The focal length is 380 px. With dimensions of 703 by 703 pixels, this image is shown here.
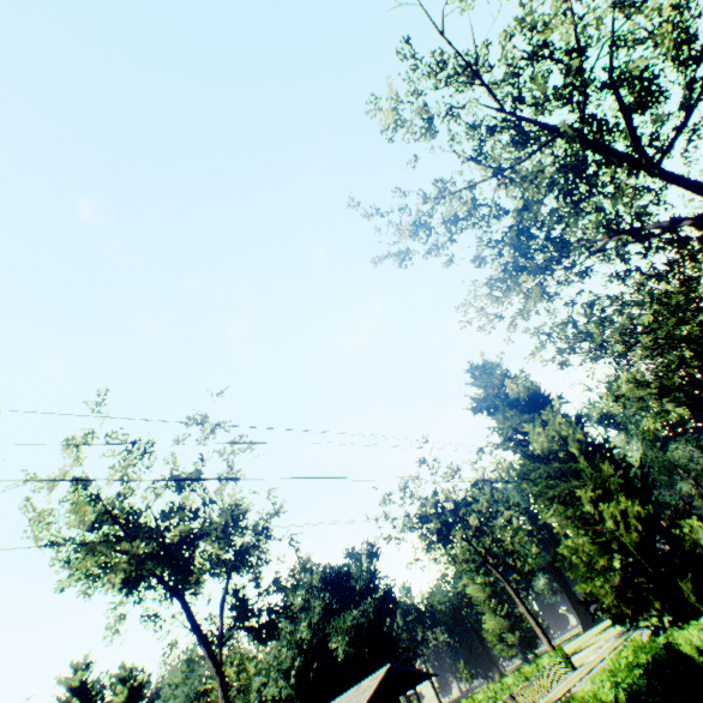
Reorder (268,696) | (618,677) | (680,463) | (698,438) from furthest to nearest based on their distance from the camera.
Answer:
(698,438)
(680,463)
(268,696)
(618,677)

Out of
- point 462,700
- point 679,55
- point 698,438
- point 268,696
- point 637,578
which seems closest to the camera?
point 679,55

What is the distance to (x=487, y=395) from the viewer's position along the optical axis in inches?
937

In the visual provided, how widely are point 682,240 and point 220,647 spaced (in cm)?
3184

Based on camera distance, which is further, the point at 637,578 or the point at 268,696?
the point at 268,696

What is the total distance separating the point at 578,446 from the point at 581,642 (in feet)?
209

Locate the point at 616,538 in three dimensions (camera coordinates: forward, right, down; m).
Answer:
(17.64, 11.75, 8.25)

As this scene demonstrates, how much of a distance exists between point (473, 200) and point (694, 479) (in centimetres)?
8832

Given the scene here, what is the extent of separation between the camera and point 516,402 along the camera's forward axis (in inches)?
868

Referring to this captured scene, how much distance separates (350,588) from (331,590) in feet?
11.7

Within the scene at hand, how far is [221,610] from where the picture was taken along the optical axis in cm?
2441

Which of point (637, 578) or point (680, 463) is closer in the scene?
point (637, 578)

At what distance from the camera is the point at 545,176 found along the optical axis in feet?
61.3

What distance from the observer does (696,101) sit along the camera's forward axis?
13.8m

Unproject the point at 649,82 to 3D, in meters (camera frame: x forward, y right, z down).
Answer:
(12.57, 9.83, -8.90)

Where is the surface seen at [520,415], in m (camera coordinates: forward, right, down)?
(21.59, 9.31, 3.51)

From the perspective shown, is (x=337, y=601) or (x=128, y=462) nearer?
(x=128, y=462)

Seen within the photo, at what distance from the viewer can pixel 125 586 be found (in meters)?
23.6

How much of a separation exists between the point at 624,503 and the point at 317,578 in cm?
5086

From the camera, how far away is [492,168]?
1618cm

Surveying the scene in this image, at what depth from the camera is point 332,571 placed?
60620mm

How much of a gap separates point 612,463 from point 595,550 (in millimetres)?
4448

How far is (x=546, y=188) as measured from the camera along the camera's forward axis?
1787cm
